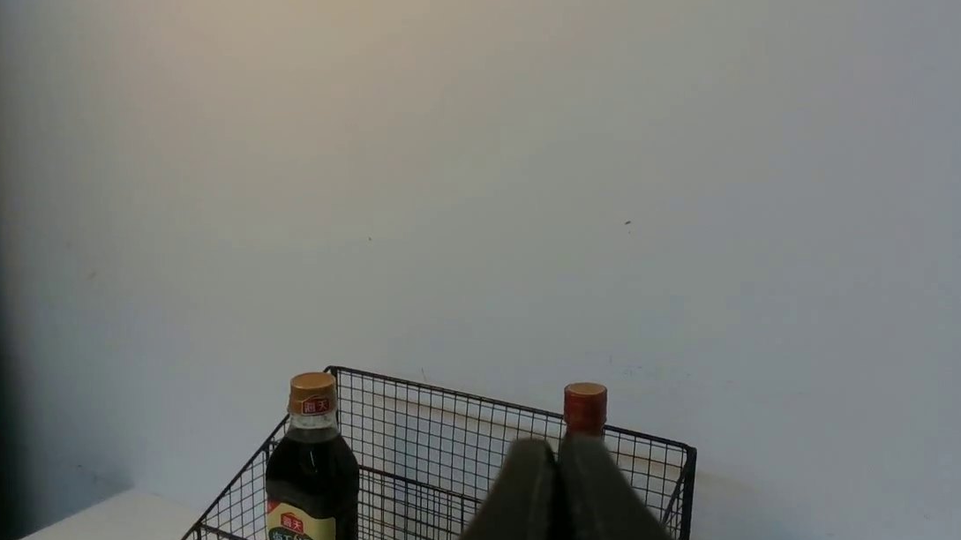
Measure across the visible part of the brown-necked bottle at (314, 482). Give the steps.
Real span ≈ 6.9 cm
Edge pixels: (265, 482), (358, 482)
Span in pixels = 358 - 265 = 93 px
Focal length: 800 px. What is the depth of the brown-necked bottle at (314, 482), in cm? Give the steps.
Depth = focal length · real span / span in pixels = 800 · 6.9 / 93 = 59.4 cm
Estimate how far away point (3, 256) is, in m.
1.030
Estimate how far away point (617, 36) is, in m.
0.600
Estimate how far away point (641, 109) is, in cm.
60.5
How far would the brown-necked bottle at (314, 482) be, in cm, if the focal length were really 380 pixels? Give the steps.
Depth = focal length · real span / span in pixels = 380 · 6.9 / 93 = 28.2 cm
